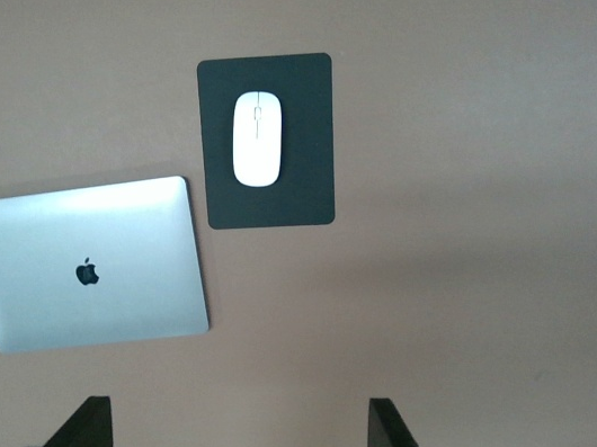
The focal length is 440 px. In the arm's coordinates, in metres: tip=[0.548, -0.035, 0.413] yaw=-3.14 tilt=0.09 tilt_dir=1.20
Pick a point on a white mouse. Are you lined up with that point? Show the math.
White mouse: at (257, 113)
Spot straight below the gripper: (269, 249)
Gap right in the image ≈ -0.012 m
Gap up in the image ≈ 0.168 m
Image right, in the arm's axes = (cos(yaw), sin(yaw)) = (cos(-3.14), sin(-3.14)) = (-1.000, -0.002)
Image up, in the arm's axes = (-sin(yaw), cos(yaw)) = (0.002, -1.000)
Move = gap right × image right + gap up × image up = -0.012 × (-1.000, -0.002) + 0.168 × (0.002, -1.000) = (0.012, -0.168) m
Target = tip + move = (0.548, -0.035) + (0.012, -0.168) = (0.560, -0.203) m
Length of the move = √(0.012² + (-0.168)²) = 0.168 m
Lined up (within 0.02 m)? 0.168 ≥ 0.02, so no
